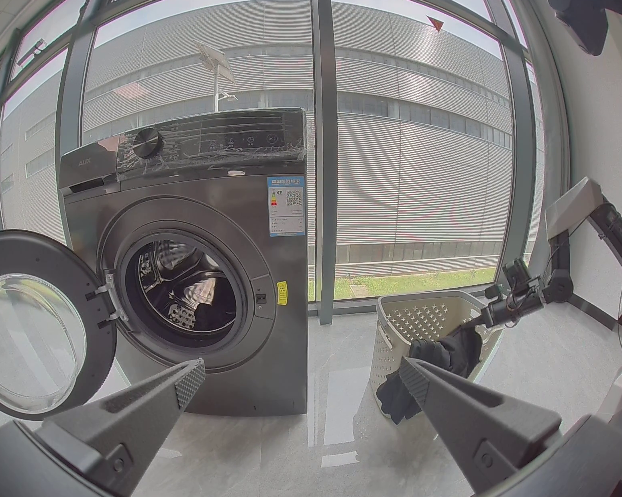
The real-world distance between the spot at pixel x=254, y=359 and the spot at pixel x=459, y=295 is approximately 72.3 cm.
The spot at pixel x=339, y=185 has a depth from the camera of 98.3 cm.
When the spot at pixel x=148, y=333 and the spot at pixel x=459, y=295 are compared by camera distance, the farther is the spot at pixel x=459, y=295.
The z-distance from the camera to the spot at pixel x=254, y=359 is 46.6 cm.
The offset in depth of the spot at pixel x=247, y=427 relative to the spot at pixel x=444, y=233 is -64.7 cm.
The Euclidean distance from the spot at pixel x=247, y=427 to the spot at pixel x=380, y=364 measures 47.0 cm.
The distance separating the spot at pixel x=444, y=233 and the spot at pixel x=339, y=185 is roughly 72.2 cm.
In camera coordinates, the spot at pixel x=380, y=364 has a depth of 59.1 cm.
